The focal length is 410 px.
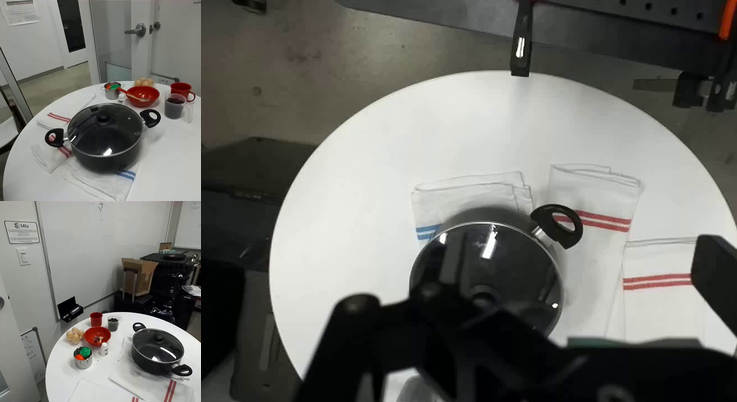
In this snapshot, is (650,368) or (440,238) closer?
(650,368)

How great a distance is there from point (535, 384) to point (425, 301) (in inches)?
1.67

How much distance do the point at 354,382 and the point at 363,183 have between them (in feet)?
2.301

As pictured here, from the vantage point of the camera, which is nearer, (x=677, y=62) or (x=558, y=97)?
(x=677, y=62)

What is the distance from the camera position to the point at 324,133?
5.397 ft

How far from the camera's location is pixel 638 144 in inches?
25.97

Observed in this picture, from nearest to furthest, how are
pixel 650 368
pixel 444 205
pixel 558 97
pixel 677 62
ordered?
pixel 650 368, pixel 677 62, pixel 558 97, pixel 444 205

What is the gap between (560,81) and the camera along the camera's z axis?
652 millimetres

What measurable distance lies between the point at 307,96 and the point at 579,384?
171.4cm

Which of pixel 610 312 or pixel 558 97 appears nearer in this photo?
pixel 558 97

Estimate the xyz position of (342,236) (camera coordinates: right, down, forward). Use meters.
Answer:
(-0.241, 0.068, 0.805)

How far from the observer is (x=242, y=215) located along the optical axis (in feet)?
3.846

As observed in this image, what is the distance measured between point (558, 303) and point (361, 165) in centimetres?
42.2

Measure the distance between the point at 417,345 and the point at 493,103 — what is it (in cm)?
60.1

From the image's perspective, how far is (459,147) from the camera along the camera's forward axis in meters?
0.711

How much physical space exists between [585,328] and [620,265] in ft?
0.491

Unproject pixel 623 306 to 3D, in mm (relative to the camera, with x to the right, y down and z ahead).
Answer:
(291, 200, 751)

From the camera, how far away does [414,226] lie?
77.2 cm

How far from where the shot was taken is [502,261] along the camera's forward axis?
68.6 centimetres

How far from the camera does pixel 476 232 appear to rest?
0.674 metres

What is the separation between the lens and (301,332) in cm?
89.1

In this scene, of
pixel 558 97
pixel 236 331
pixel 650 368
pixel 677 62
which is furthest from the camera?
pixel 236 331

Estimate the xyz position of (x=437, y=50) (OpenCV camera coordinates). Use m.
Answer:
(-0.111, -0.541, 1.484)
